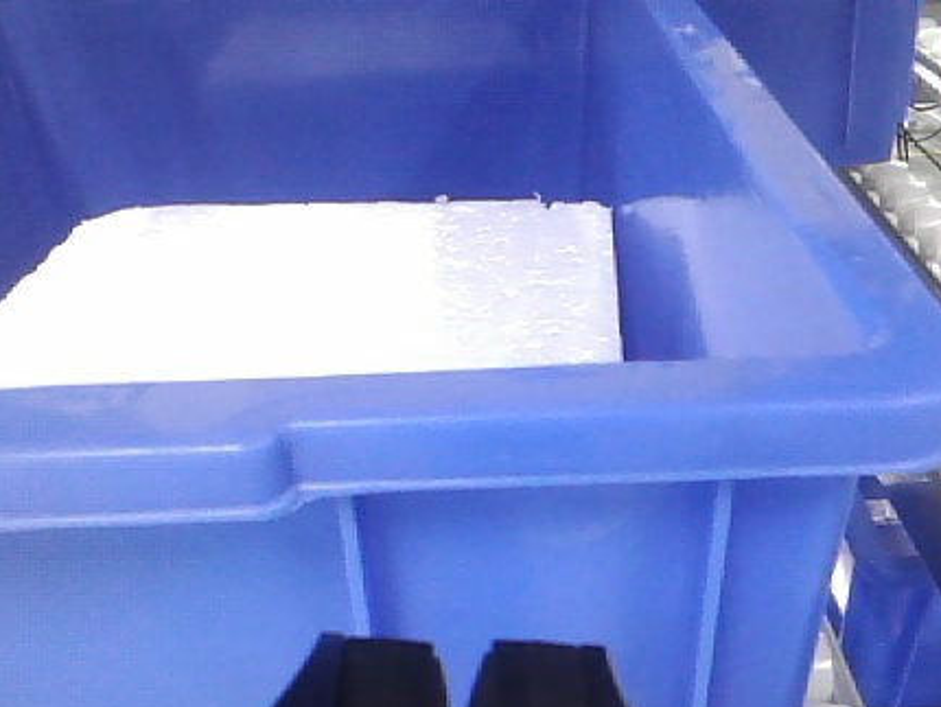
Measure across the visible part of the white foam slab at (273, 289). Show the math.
Real size ≈ 25.2 cm
Opposite edges: (2, 300), (616, 277)
Size in the image = sqrt((616 - 2)^2 + (300 - 277)^2) = 614 px
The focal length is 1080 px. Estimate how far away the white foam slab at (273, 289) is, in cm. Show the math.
Distance = focal length * real size / size in the image = 1080 * 25.2 / 614 = 44.3 cm
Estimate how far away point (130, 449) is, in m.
0.16
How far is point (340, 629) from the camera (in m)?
0.22
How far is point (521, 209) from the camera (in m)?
0.48
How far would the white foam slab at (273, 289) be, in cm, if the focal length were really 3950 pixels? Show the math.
Distance = focal length * real size / size in the image = 3950 * 25.2 / 614 = 162.1 cm
